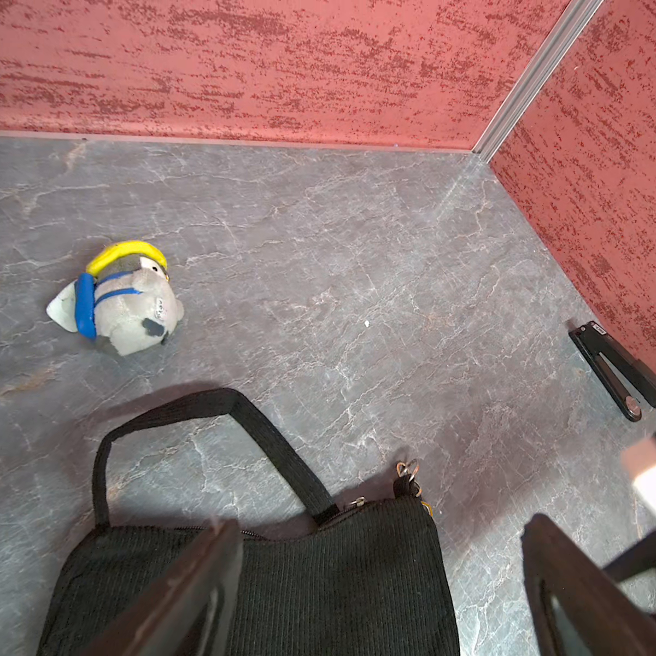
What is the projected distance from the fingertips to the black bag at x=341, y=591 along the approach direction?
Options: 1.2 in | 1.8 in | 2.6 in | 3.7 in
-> 3.7 in
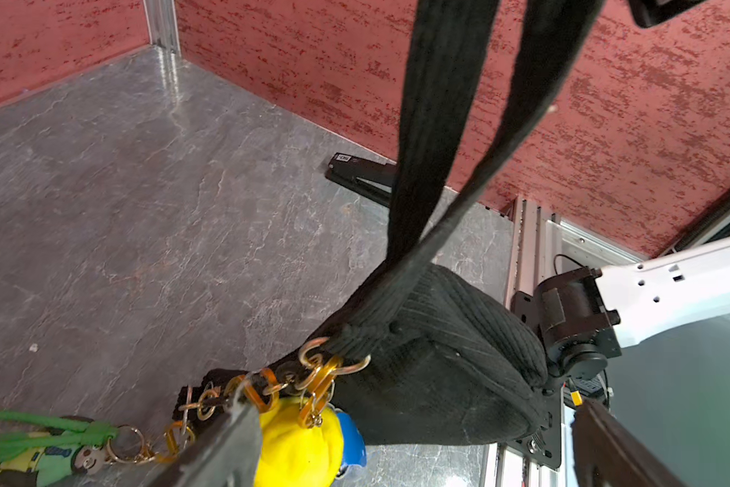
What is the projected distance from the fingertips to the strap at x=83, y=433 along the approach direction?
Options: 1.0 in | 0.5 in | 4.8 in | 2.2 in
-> 4.8 in
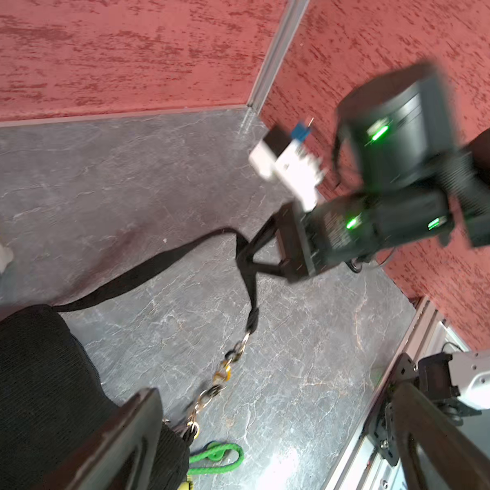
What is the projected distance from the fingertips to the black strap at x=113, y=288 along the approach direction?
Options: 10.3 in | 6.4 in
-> 10.3 in
